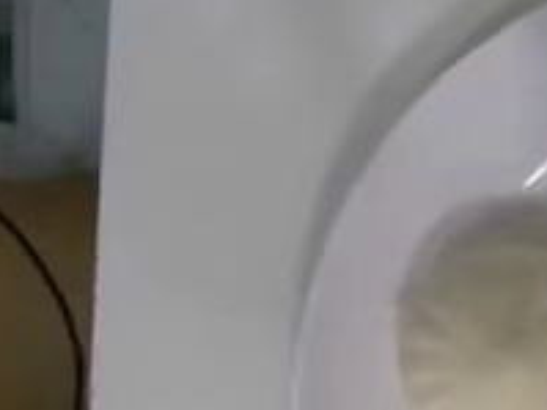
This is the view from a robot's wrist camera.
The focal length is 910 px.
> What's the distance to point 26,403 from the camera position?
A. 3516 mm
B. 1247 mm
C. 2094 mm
B
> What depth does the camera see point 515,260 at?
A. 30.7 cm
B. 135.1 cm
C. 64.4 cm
A
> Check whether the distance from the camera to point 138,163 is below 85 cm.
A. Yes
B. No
A
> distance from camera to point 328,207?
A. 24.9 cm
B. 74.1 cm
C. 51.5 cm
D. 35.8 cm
D
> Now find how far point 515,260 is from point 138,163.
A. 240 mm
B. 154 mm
B
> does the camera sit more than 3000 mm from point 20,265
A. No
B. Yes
A
